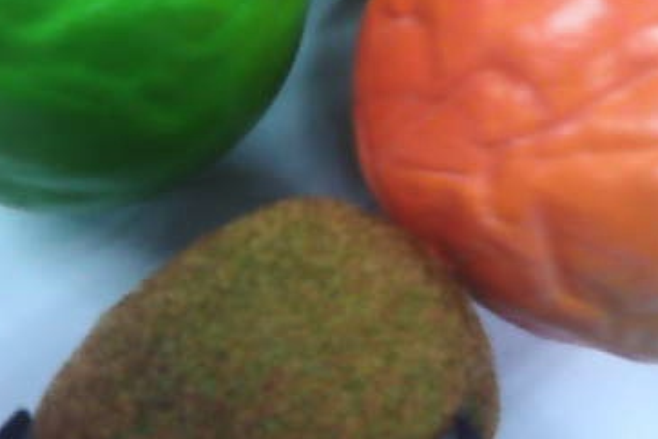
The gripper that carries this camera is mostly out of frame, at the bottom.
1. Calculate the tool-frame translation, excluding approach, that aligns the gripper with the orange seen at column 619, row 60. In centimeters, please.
4.3 cm right, 3.7 cm up
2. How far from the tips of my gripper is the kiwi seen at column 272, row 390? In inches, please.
0.3 in
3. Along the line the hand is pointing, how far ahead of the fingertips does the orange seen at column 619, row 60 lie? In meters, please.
0.021 m
